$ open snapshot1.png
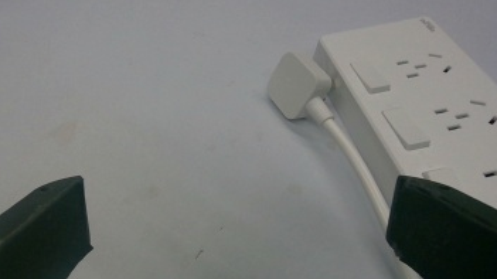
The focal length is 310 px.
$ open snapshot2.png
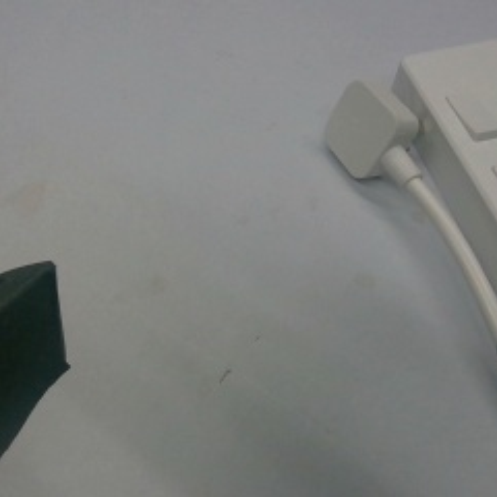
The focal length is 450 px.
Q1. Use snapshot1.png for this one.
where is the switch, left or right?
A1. right

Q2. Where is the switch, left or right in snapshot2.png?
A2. right

